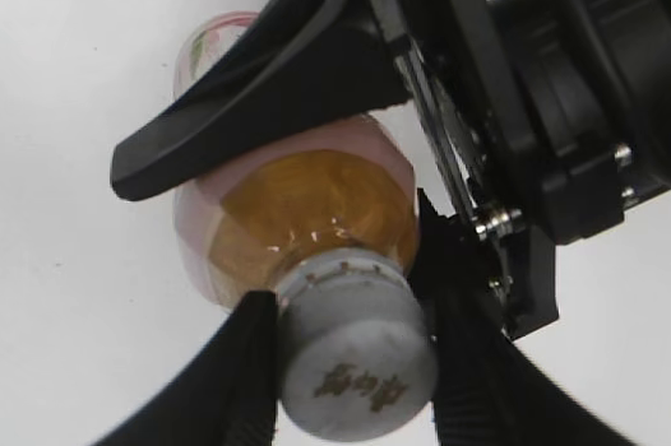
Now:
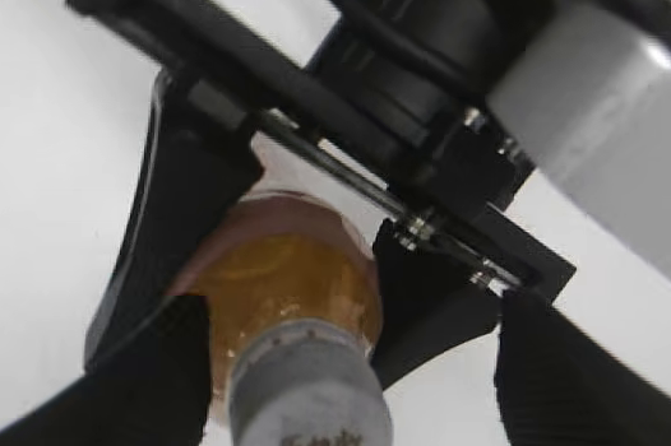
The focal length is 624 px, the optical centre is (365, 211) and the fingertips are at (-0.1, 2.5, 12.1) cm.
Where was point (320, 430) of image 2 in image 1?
[375, 367]
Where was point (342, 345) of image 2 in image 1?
[408, 292]
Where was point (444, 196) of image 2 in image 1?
[555, 211]
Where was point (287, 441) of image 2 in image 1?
[342, 367]
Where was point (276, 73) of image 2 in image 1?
[469, 15]
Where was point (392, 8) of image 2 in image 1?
[602, 10]
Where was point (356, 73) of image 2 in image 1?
[538, 54]
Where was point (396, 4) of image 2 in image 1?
[607, 9]
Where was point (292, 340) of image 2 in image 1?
[359, 269]
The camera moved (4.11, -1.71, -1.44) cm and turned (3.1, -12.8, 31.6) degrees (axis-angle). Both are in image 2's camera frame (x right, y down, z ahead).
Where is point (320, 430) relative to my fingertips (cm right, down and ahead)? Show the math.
Same point in image 1: (375, 367)
Lens distortion: small
With the camera's turn undone = (375, 367) rotated by (-3.1, 12.8, -31.6) degrees = (607, 340)
Disparity in x = 607 - 320 = 287 px
Pixels from centre = 607 - 365 = 242 px
Depth = (focal length * move right - pixels from centre * move ahead) / disparity = (624 * 4.11 - 242 * (-1.44)) / 287 = (2564.64 - (-348.48)) / 287 = 2913.12 / 287 = 10.2 cm
Right of the camera = (x - centre x) * depth / focal length = (320 - 365) * 10.2 / 624 = -0.7 cm
Down from the camera = (y - centre y) * depth / focal length = (430 - 211) * 10.2 / 624 = 3.6 cm
Offset = (right, down, depth) - fingertips = (-0.7, 3.6, 10.2) - (-0.1, 2.5, 12.1) = (-0.6, 1.1, -1.9) cm
Would the fingertips close on that exact spot? yes
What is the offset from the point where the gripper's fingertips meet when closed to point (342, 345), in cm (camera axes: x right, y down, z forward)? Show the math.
Same point in image 1: (408, 292)
Lens distortion: small
With the camera's turn undone = (408, 292) rotated by (-3.1, 12.8, -31.6) degrees = (595, 254)
Disparity in x = 595 - 342 = 253 px
Pixels from centre = 595 - 365 = 230 px
Depth = (focal length * move right - pixels from centre * move ahead) / disparity = (624 * 4.11 - 230 * (-1.44)) / 253 = (2564.64 - (-331.2)) / 253 = 2895.84 / 253 = 11.4 cm
Right of the camera = (x - centre x) * depth / focal length = (342 - 365) * 11.4 / 624 = -0.4 cm
Down from the camera = (y - centre y) * depth / focal length = (345 - 211) * 11.4 / 624 = 2.4 cm
Offset = (right, down, depth) - fingertips = (-0.4, 2.4, 11.4) - (-0.1, 2.5, 12.1) = (-0.3, -0.1, -0.7) cm
Would the fingertips close on that exact spot? yes
